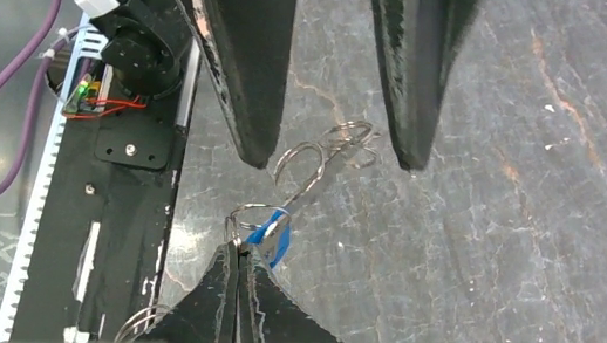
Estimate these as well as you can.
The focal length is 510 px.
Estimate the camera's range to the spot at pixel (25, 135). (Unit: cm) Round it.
Maybe 46 centimetres.

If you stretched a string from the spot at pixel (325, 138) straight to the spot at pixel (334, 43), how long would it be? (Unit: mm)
Straight line: 114 millimetres.

